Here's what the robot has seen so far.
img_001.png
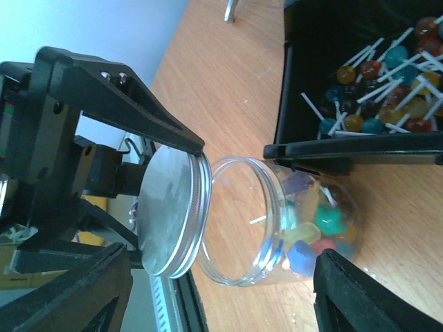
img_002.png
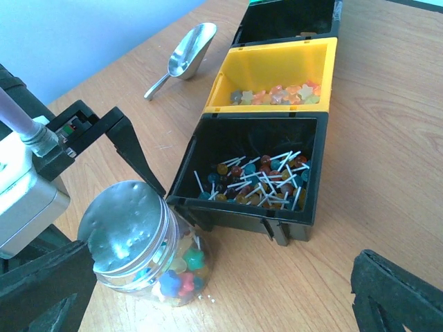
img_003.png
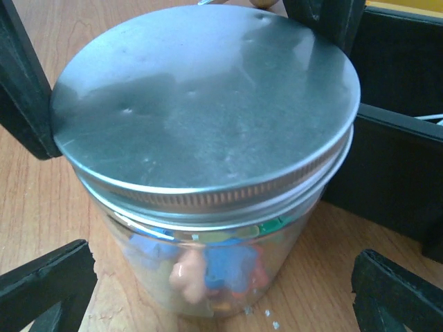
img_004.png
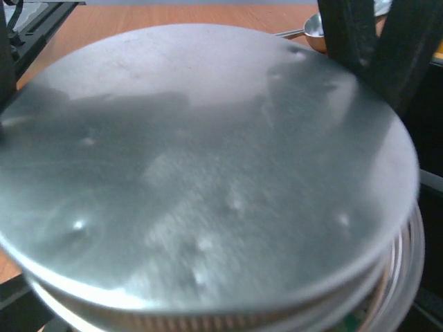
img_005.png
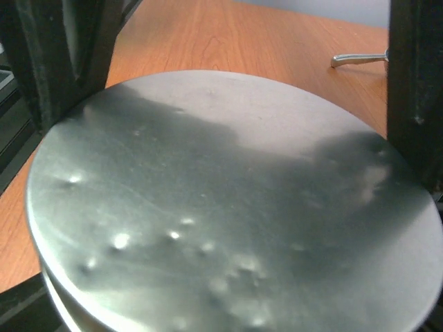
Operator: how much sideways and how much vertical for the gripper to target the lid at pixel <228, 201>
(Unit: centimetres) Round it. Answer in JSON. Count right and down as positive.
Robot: {"right_cm": 0, "down_cm": -4}
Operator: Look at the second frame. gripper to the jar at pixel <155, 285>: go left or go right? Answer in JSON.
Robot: {"value": "left"}
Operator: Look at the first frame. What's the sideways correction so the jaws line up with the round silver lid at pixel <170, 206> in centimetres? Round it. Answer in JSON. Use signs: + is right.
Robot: {"right_cm": -3}
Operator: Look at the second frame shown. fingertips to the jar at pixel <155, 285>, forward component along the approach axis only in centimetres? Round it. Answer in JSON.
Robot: {"value_cm": 9}
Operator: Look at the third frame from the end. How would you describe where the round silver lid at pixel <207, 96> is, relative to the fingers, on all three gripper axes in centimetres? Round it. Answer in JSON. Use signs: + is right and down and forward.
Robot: {"right_cm": 0, "down_cm": -6, "forward_cm": 0}
